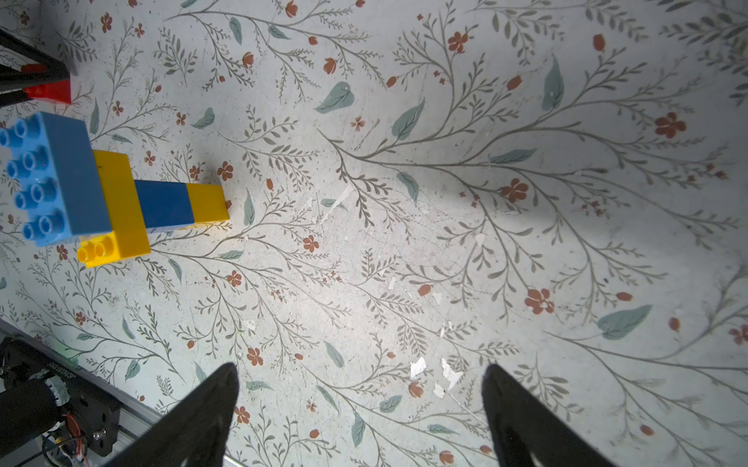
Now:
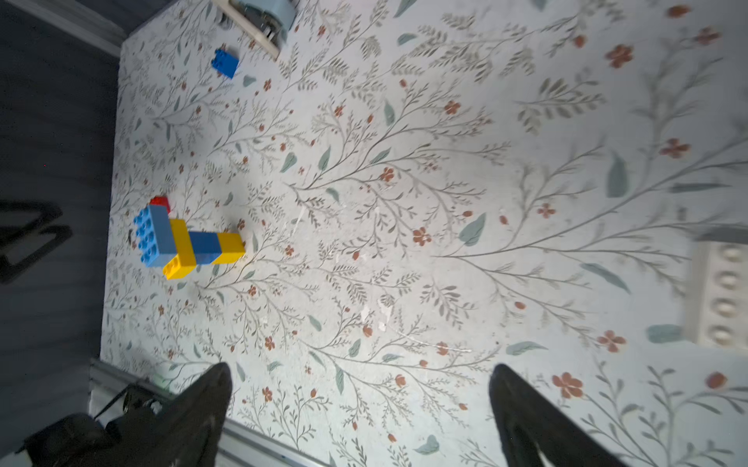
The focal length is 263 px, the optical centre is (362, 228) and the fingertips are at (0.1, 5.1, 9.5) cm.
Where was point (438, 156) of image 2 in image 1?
[613, 196]
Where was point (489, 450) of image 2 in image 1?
out of view
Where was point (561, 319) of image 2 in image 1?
[694, 461]
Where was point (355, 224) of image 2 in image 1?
[435, 246]
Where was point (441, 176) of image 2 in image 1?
[606, 227]
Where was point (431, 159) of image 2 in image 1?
[598, 195]
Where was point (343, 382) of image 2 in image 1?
[362, 435]
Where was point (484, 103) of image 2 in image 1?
[726, 141]
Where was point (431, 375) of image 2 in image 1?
[492, 464]
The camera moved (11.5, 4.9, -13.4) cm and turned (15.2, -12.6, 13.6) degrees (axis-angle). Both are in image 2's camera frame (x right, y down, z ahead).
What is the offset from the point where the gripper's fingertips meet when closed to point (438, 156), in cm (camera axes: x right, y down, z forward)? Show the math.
Same point in image 1: (613, 196)
Lens distortion: small
With the camera's turn undone = (613, 196) rotated by (-15.2, 12.6, -13.6) degrees = (731, 185)
Disparity in x = 731 - 438 = 293 px
Pixels from centre = 731 - 362 = 369 px
Depth = (focal length × move right - pixels from centre × move ahead) / disparity = (263 × 11.5 - 369 × (-13.4)) / 293 = (3024.5 - (-4944.6)) / 293 = 7969.1 / 293 = 27.2 cm
Right of the camera ≈ 7.9 cm
Down from the camera ≈ -7.0 cm
From the fingertips = (right, down, depth) - fingertips = (7.9, -7.0, 27.2) - (0.1, 5.1, 9.5) = (7.8, -12.1, 17.7) cm
Would closing now pinch that exact spot? no
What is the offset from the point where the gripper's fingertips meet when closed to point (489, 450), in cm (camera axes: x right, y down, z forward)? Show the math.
Same point in image 1: out of view, so can't triangulate
Depth ≈ 23.5 cm
Right of the camera ≈ 11.4 cm
Down from the camera ≈ 18.6 cm
From the fingertips = (right, down, depth) - fingertips = (11.4, 18.6, 23.5) - (0.1, 5.1, 9.5) = (11.3, 13.5, 14.0) cm
Would closing now pinch that exact spot? no
